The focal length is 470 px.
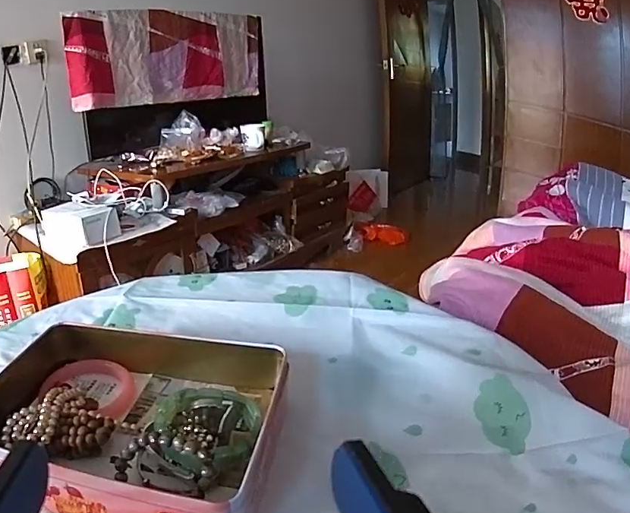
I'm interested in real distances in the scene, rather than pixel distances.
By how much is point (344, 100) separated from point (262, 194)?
1290 mm

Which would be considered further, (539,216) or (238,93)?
(238,93)

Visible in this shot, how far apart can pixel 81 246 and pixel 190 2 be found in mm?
1247

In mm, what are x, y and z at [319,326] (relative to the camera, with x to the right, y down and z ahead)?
(5, 63, 425)

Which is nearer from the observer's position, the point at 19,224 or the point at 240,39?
the point at 19,224

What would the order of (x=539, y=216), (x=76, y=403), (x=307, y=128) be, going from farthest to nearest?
1. (x=307, y=128)
2. (x=539, y=216)
3. (x=76, y=403)

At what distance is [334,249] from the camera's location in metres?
2.272

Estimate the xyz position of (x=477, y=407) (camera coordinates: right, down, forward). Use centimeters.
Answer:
(12.9, 10.6, 32.6)

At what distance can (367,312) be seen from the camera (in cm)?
44.6

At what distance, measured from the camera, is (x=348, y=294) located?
0.487m

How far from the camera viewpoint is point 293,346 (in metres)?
0.400

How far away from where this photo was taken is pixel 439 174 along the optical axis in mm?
4272

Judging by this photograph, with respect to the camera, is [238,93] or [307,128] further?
[307,128]

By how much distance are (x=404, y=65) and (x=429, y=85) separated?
23.64 inches

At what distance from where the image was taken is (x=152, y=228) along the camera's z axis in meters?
1.285

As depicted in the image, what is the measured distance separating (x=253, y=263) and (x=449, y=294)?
1.221 meters

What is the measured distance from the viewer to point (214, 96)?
1.779m

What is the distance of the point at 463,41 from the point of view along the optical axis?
4.381 meters

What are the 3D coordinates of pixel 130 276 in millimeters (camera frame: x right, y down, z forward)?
(-543, 53, 1304)

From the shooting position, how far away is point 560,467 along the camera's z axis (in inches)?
10.36

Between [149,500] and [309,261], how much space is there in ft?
6.300

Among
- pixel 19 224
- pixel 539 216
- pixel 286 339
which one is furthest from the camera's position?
pixel 19 224

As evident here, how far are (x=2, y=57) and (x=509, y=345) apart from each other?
1.603 m
